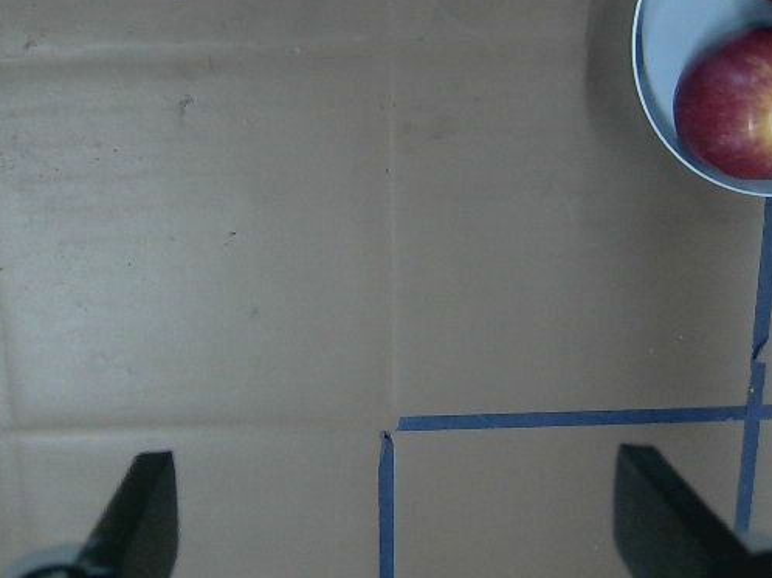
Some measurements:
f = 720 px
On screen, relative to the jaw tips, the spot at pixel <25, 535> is lower.
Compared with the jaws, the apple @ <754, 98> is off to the right.
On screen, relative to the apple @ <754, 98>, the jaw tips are lower.
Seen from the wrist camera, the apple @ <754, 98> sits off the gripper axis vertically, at 94 mm up.
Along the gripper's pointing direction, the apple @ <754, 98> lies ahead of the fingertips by 204 mm.
